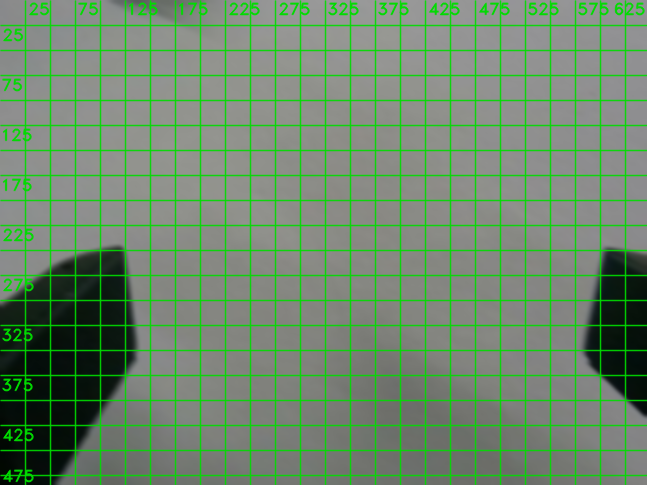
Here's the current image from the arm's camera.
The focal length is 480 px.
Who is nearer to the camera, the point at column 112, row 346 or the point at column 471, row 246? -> The point at column 112, row 346.
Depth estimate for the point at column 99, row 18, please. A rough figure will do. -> 21 centimetres.
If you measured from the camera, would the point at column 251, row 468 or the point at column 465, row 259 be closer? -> The point at column 251, row 468.
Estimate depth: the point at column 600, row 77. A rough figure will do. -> 20 centimetres.
